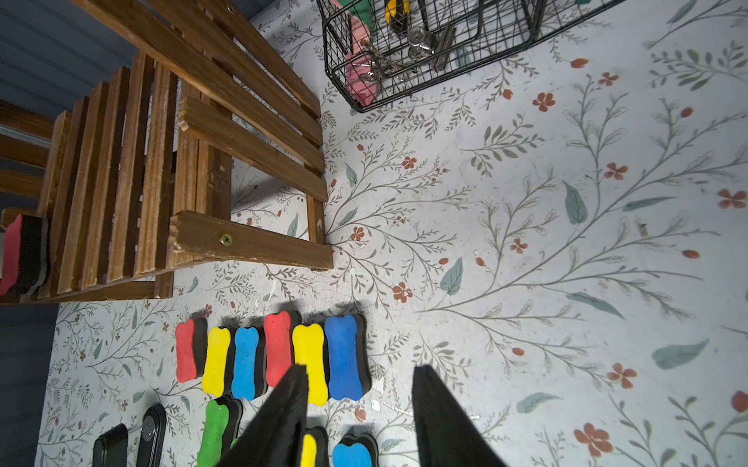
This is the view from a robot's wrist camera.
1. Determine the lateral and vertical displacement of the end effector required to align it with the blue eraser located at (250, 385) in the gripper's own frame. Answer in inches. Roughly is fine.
left 5 and down 7
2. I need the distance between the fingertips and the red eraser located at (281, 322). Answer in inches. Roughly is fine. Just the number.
9
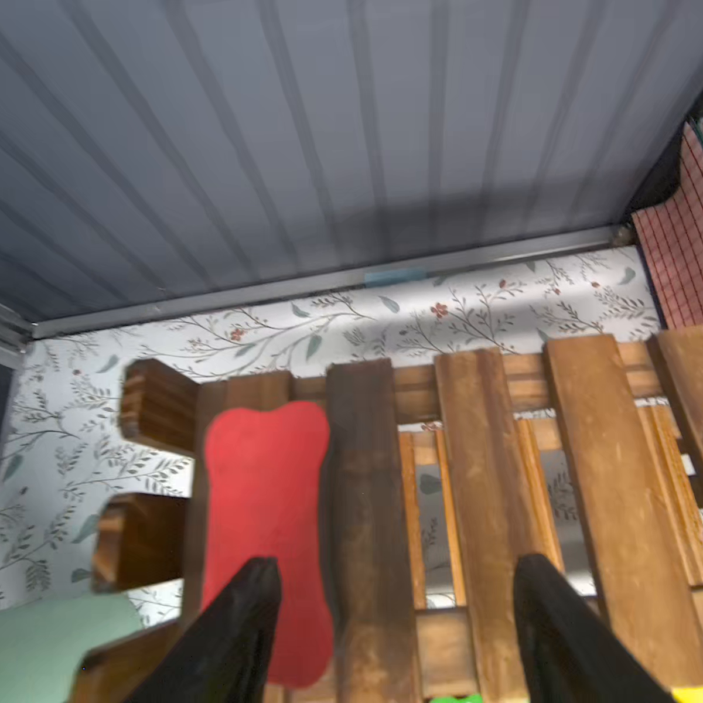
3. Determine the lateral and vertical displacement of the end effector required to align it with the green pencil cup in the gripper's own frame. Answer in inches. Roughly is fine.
left 10 and down 7
